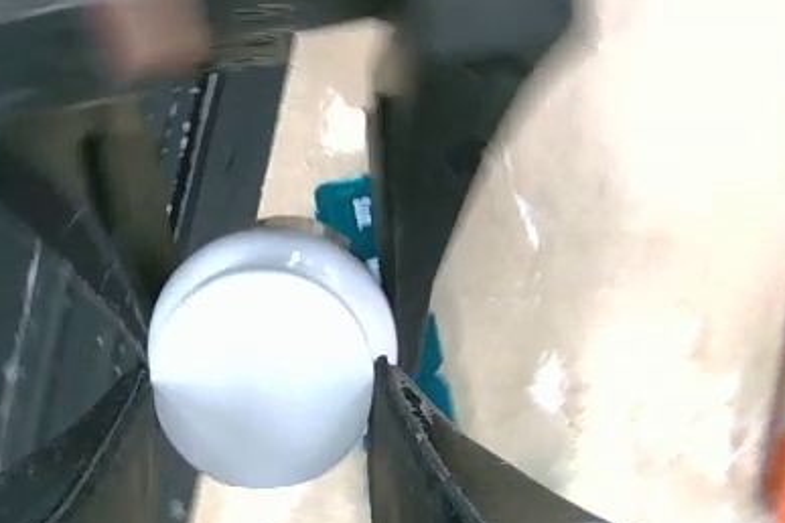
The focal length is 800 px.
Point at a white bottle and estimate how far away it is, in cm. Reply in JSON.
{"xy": [268, 325], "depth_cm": 13.5}
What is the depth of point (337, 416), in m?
0.14
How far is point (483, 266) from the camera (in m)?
0.34
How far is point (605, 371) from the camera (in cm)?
32.6
